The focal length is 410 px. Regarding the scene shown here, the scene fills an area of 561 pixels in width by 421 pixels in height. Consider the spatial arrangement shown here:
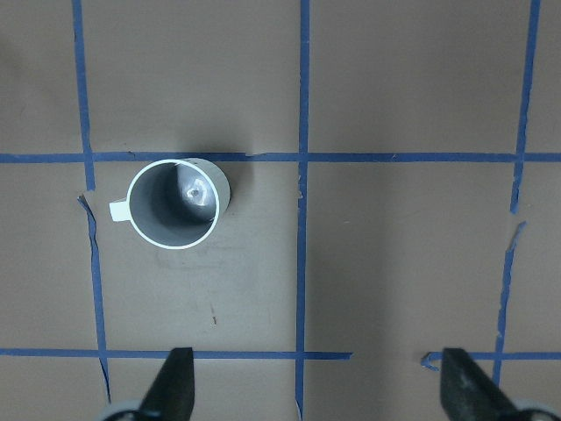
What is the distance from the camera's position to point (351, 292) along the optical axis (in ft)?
1.574

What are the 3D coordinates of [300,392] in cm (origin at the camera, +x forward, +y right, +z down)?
(50.4, 1.5, 22.4)

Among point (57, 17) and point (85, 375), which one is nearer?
point (57, 17)

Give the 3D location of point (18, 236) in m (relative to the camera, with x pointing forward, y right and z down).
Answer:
(0.467, -0.307, 0.030)

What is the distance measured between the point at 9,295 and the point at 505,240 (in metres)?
0.580

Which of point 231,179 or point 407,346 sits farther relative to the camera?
point 407,346

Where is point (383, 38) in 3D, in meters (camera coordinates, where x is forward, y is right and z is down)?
(0.428, 0.100, -0.180)

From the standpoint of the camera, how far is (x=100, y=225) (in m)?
0.465

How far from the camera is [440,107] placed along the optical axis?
0.441 m

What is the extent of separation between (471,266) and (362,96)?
231 mm

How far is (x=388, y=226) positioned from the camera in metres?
0.465

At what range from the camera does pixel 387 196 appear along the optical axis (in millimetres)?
459

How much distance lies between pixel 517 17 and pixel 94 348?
1.971 ft

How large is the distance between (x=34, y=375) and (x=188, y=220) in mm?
278

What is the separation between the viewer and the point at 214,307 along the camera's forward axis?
0.483 metres

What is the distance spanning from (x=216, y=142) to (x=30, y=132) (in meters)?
0.203

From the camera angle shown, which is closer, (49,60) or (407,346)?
(49,60)

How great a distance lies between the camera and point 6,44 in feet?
1.409

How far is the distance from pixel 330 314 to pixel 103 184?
0.980ft

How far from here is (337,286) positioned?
478mm

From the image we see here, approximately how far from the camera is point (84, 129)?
17.57 inches
